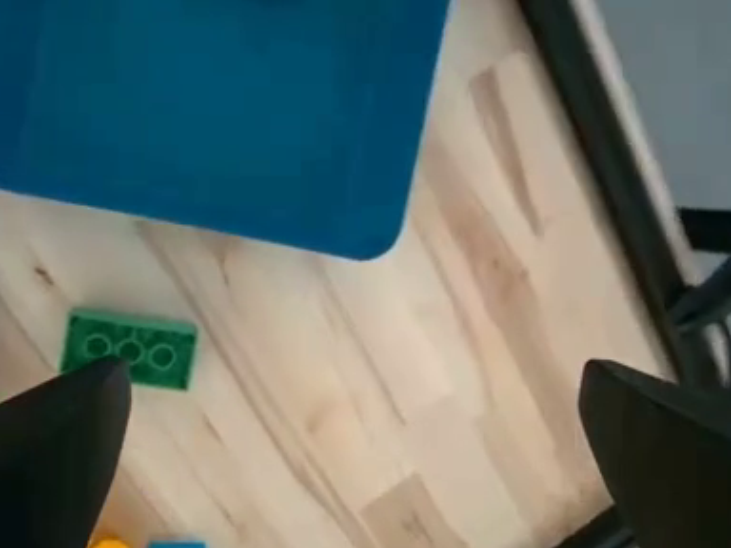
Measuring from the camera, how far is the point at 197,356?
332 millimetres

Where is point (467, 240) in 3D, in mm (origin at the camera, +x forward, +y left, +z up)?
(375, -59, 20)

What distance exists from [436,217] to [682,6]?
4.523ft

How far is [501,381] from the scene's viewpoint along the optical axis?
0.397m

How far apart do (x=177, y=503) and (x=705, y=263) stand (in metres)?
0.361

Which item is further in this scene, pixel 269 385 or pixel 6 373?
pixel 269 385

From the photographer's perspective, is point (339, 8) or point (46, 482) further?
point (339, 8)

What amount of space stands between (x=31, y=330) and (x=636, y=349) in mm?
372

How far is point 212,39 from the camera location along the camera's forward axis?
0.314 meters

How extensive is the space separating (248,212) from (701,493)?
0.902 ft

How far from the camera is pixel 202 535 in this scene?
346mm

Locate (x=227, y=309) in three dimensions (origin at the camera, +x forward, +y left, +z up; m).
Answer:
(0.334, 0.077, -0.019)

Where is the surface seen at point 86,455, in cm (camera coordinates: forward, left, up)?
(8.5, 4.0, -2.6)

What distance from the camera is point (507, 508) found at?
410 mm

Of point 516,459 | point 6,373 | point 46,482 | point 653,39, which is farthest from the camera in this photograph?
point 653,39

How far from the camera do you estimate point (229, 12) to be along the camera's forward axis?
31.5 centimetres

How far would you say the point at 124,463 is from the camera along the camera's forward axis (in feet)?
1.071

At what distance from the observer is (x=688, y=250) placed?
413mm

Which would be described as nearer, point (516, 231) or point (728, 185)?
point (516, 231)

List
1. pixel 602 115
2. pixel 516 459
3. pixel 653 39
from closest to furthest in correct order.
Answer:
pixel 602 115
pixel 516 459
pixel 653 39

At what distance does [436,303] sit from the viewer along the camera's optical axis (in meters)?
0.375

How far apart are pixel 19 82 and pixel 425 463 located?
308mm

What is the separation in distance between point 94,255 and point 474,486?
0.889 ft
